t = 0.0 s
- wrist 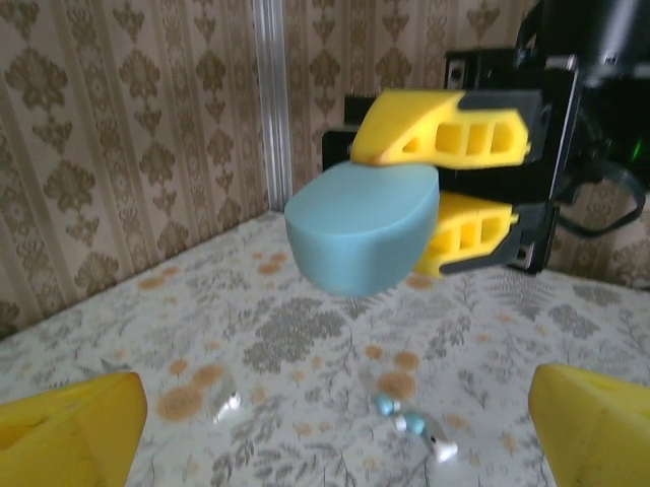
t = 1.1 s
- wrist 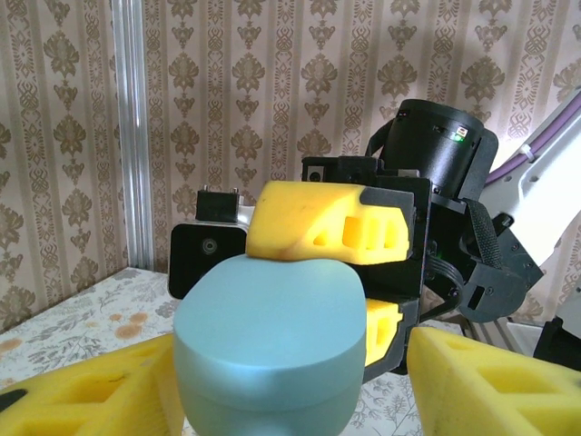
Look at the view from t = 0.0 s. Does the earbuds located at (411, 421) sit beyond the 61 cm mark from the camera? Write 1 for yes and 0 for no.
0
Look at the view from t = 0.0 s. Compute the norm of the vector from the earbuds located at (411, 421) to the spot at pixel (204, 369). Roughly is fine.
Around 23 cm.
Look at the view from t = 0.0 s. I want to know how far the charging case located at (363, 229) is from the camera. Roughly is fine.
Roughly 10 cm from the viewpoint.
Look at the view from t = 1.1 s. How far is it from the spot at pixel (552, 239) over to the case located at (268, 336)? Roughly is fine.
Roughly 27 cm.
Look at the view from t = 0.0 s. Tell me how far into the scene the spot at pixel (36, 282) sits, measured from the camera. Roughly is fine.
52 cm.
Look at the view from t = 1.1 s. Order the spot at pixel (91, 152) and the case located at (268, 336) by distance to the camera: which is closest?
That would be the case located at (268, 336).
